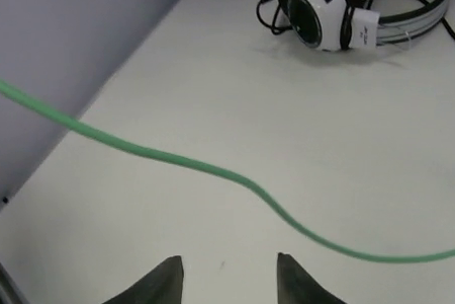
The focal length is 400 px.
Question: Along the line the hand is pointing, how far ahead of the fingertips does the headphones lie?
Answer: 373 millimeters from the fingertips.

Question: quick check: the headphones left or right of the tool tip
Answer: Pretty sure it's right.

